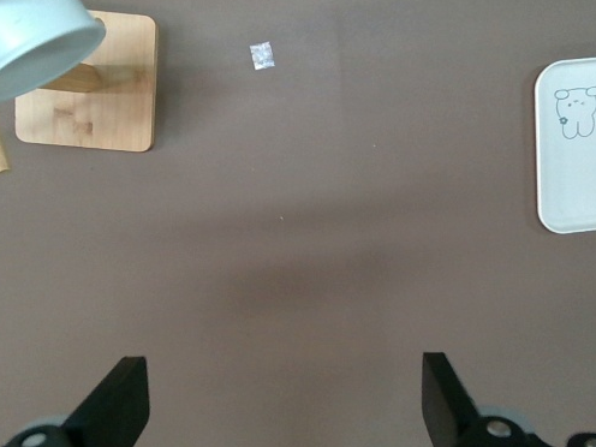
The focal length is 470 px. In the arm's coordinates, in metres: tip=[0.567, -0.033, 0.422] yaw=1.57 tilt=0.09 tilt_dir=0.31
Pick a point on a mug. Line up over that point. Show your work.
Mug: at (10, 27)
Going straight down, the gripper lands at: (300, 180)
Error right in the image ~ -0.166 m
Error up in the image ~ 0.141 m
Image right, in the arm's axes = (cos(yaw), sin(yaw)) = (cos(1.57), sin(1.57)) = (0.001, 1.000)
Image up, in the arm's axes = (-sin(yaw), cos(yaw)) = (-1.000, 0.001)
Move = error right * image right + error up * image up = -0.166 * (0.001, 1.000) + 0.141 * (-1.000, 0.001) = (-0.141, -0.166) m
Target = tip + move = (0.567, -0.033) + (-0.141, -0.166) = (0.426, -0.199) m
Length of the move = sqrt((-0.141)**2 + (-0.166)**2) = 0.218 m
Lined up before moving (within 0.02 m)? 0.218 >= 0.02, so no
